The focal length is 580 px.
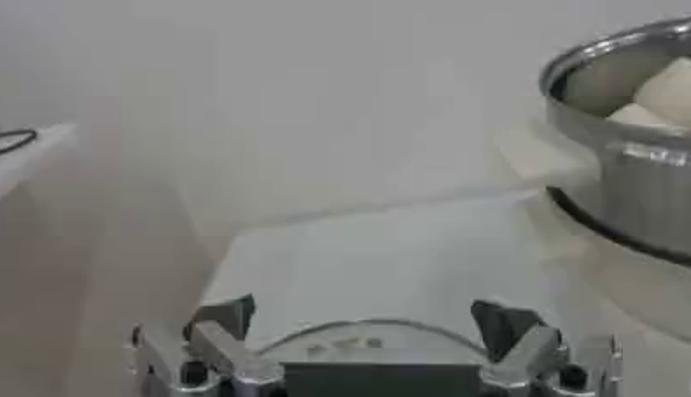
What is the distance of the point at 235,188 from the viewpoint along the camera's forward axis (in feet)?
2.67

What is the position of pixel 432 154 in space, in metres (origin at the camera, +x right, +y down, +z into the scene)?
(0.113, -0.058, 0.748)

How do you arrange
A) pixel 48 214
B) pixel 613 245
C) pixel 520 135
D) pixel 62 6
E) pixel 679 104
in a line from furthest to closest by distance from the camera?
pixel 48 214 → pixel 62 6 → pixel 679 104 → pixel 520 135 → pixel 613 245

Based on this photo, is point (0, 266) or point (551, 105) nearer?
point (551, 105)

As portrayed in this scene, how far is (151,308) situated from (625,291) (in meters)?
0.76

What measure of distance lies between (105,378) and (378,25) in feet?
2.50

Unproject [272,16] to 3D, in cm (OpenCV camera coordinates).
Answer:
(-9.1, -22.6, 70.4)

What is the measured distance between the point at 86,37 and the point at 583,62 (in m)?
0.62

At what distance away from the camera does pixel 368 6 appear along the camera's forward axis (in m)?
0.68

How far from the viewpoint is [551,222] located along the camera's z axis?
15.36 inches

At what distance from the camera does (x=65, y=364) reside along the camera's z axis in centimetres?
101.0

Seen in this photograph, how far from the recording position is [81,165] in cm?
83.5

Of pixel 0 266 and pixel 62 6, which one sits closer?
pixel 62 6

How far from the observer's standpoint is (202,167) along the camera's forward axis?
806 mm

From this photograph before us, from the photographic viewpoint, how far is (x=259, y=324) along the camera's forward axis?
0.61 meters

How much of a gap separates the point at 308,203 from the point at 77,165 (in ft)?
1.14

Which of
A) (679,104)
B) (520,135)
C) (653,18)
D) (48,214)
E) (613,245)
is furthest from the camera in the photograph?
(48,214)

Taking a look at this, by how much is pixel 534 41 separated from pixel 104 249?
68.8cm

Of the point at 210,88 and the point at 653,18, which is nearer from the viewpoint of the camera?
the point at 653,18

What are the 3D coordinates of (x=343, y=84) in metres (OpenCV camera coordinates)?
(-0.002, -0.145, 0.727)

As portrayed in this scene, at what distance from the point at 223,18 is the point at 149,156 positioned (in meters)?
0.23

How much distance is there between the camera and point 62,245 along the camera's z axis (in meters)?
0.90

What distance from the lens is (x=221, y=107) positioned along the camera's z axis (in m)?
0.77
